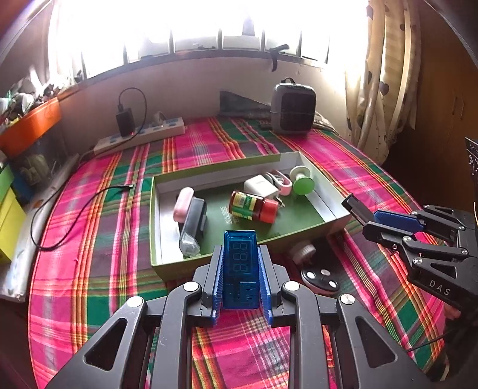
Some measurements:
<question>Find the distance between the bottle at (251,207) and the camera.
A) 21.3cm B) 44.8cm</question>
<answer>A</answer>
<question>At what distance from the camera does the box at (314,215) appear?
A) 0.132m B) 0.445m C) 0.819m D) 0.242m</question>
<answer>D</answer>
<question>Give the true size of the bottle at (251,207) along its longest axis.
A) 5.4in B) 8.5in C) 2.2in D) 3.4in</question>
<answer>C</answer>
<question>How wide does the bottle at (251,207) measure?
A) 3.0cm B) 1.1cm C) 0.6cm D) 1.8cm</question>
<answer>A</answer>
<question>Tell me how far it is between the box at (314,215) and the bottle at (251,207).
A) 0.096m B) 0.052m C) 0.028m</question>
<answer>A</answer>
